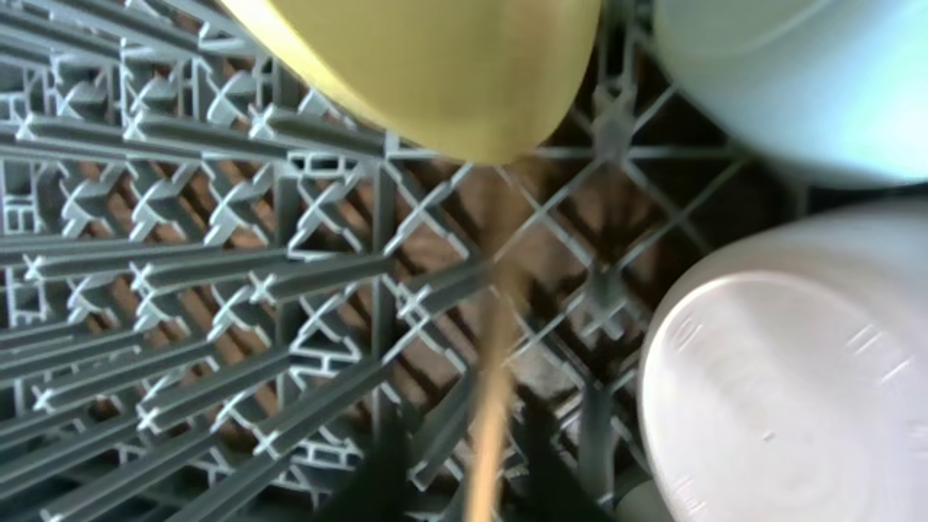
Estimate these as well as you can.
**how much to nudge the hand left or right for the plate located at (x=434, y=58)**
0.6 centimeters left.

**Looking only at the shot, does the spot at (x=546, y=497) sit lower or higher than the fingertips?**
Lower.

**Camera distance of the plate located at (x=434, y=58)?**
Around 9.4 centimeters.

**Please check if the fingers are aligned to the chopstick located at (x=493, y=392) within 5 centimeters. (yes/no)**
No.

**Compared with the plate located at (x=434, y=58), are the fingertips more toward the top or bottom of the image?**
Bottom.

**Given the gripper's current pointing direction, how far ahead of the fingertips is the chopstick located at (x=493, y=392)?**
Around 9.4 centimeters.

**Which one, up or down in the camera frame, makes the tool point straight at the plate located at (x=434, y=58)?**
Up.

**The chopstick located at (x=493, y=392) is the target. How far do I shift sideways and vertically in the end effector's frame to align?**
1.2 centimeters right, 7.4 centimeters down.

